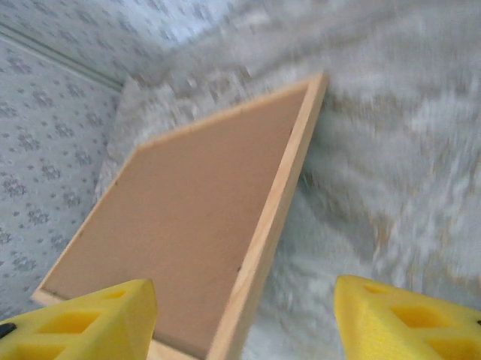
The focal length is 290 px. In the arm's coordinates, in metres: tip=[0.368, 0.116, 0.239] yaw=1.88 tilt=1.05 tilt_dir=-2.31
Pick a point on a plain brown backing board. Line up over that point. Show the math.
Plain brown backing board: pixel (174, 223)
Spot straight below the gripper: (415, 297)
Offset right in the image: about -0.218 m
Offset up in the image: about 0.089 m
Image right, in the arm's axes = (cos(yaw), sin(yaw)) = (cos(1.88), sin(1.88)) = (-0.304, 0.953)
Image up, in the arm's axes = (-sin(yaw), cos(yaw)) = (-0.953, -0.304)
Move = offset right * image right + offset up * image up = -0.218 * (-0.304, 0.953) + 0.089 * (-0.953, -0.304) = (-0.019, -0.235) m
New position = tip + move = (0.368, 0.116) + (-0.019, -0.235) = (0.349, -0.119) m
Length of the move = sqrt((-0.019)^2 + (-0.235)^2) = 0.236 m
Lined up already (within 0.02 m)? 0.236 >= 0.02, so no
